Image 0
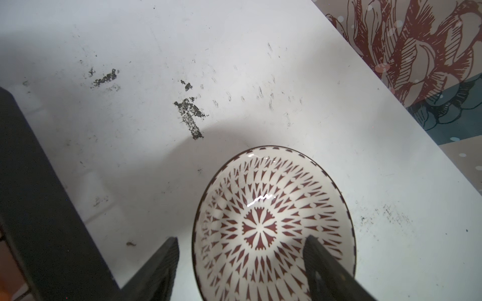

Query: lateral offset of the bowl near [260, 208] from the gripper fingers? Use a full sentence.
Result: Relative to the jaws, the side-to-side position of the bowl near [260, 208] is 2.1 cm right.
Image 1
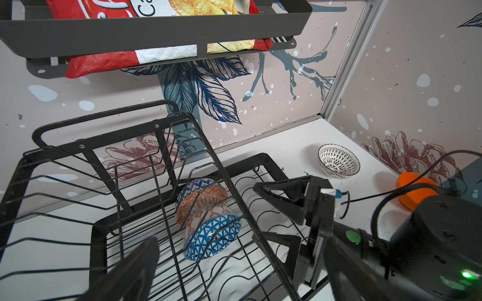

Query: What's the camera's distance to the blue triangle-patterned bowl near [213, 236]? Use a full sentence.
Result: The distance from the camera to the blue triangle-patterned bowl near [213, 236] comes out to 29.9 cm.
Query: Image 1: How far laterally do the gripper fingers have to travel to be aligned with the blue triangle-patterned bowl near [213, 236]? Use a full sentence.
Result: Laterally, the blue triangle-patterned bowl near [213, 236] lies away from the gripper tips by 4.4 cm left.
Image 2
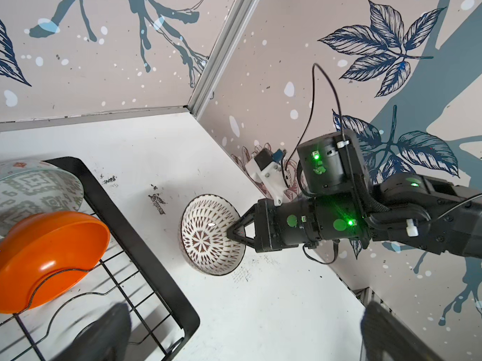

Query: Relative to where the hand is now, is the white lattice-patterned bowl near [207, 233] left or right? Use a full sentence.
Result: From the hand's current position, the white lattice-patterned bowl near [207, 233] is to the left.
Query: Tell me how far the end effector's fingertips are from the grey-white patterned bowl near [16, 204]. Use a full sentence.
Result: From the fingertips, the distance to the grey-white patterned bowl near [16, 204] comes to 36.3 cm.
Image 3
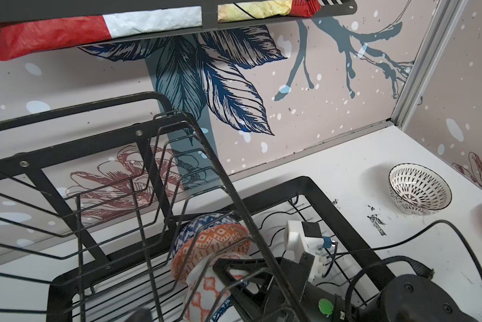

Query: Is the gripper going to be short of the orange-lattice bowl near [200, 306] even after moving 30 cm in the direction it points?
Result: no
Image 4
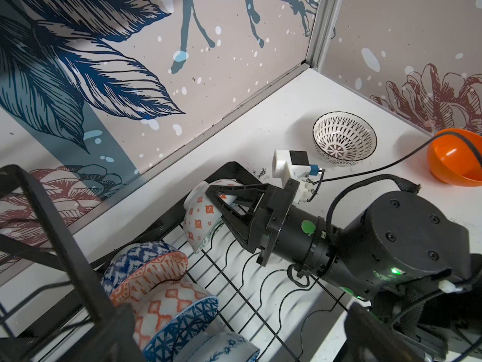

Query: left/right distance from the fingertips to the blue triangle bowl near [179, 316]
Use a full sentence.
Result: The side offset from the fingertips to the blue triangle bowl near [179, 316] works out to 5.6 cm left.
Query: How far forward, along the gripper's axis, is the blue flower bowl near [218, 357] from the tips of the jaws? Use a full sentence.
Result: In the pointing direction, the distance still to close between the jaws and the blue flower bowl near [218, 357] is 5.5 cm.
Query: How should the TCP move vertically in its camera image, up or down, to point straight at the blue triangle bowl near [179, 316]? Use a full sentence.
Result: To aim directly at the blue triangle bowl near [179, 316], the end effector must shift, in its own camera frame, down.
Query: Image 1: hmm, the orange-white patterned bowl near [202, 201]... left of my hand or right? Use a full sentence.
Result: Horizontally, the orange-white patterned bowl near [202, 201] is offset from the gripper to the left.
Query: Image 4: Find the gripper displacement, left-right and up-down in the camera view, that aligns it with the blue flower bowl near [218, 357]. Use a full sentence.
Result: In the plane normal to the approach direction, the tool must move to align with the blue flower bowl near [218, 357] by 1.6 cm left and 13.8 cm down.
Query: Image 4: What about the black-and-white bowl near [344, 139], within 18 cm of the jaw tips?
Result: no
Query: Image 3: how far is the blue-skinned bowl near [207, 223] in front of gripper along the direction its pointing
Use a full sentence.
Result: Along the tool axis, the blue-skinned bowl near [207, 223] sits beyond the tool tip by 21.2 cm.
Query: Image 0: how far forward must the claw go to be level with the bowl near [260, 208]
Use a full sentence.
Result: The along-axis distance from the fingertips to the bowl near [260, 208] works out to 5.6 cm.
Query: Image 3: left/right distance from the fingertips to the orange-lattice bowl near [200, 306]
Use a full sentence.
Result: I need to move sideways to line up with the orange-lattice bowl near [200, 306], and the move is 7.5 cm left.
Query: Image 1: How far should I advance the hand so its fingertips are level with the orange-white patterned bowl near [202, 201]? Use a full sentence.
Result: The axial distance from the jaws to the orange-white patterned bowl near [202, 201] is 18.9 cm.
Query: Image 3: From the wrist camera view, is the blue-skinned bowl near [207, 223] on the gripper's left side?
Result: yes
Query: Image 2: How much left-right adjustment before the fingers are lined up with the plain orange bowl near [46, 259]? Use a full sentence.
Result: The lateral move that lines the hand up with the plain orange bowl near [46, 259] is 22.3 cm left.
